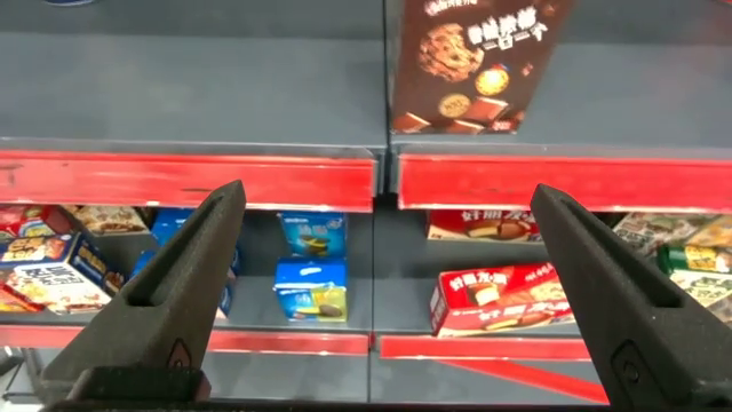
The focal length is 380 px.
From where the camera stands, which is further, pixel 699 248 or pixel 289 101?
pixel 699 248

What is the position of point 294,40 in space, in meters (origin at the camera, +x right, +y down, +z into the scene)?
(-0.064, -0.156, 0.352)

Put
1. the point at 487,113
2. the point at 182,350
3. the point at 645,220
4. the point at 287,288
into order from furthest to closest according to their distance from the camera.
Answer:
the point at 645,220 > the point at 287,288 > the point at 487,113 > the point at 182,350

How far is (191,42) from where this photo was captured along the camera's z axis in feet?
1.134

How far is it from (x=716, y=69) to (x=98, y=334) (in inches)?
17.72

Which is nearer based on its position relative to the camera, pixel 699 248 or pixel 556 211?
pixel 556 211

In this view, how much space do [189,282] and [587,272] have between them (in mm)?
95

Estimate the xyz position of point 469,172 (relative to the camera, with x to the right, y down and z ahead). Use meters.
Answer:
(0.076, -0.023, 0.263)

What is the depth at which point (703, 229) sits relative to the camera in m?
0.558

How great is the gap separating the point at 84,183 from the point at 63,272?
29.3 cm

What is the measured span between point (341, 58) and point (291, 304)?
1.034 ft

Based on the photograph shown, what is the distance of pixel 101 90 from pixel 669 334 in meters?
0.378

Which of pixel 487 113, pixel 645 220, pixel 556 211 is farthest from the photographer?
pixel 645 220

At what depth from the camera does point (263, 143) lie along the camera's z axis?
0.910ft

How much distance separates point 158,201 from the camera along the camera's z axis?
0.287 metres

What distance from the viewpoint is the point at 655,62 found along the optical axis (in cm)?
31.8

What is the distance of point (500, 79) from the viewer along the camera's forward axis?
0.232 metres

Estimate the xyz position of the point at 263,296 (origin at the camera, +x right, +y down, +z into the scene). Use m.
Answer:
(-0.149, 0.140, 0.564)

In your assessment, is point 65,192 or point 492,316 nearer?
point 65,192

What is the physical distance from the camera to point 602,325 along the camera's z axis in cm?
8.6

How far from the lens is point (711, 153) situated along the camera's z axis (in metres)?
0.257

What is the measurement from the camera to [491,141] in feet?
0.860

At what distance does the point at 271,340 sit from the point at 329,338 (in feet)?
0.282
